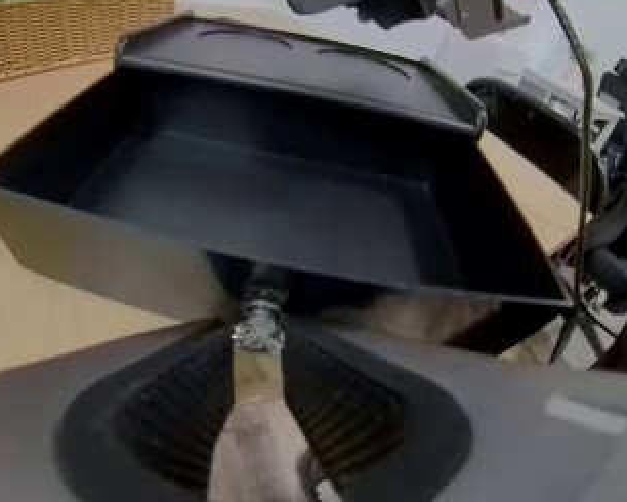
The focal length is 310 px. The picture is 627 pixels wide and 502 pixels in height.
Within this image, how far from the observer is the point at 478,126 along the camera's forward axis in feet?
0.59

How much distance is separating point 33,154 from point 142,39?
0.383 feet

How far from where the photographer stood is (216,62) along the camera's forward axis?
161 mm

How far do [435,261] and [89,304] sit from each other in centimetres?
18.8

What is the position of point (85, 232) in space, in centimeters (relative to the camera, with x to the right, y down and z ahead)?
(-7.4, -0.3, 8.5)

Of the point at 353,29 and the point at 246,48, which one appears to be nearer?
the point at 246,48

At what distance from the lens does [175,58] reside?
0.501ft

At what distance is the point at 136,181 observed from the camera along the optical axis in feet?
0.55

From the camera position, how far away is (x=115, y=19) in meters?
0.26

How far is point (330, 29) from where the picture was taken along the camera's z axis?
94.6 centimetres

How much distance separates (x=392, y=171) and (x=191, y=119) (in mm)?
148

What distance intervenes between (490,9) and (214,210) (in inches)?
9.58

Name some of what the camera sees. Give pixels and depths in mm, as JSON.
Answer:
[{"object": "small metal knob", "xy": [257, 314], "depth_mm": 114}]

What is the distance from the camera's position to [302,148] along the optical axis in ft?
0.67

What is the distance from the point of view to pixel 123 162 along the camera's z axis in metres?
0.17

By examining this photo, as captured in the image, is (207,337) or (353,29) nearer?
(207,337)

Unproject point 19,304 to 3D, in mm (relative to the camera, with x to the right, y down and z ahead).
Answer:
(-127, 33, 103)

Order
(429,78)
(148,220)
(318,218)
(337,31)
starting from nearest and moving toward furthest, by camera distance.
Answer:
1. (148,220)
2. (318,218)
3. (429,78)
4. (337,31)
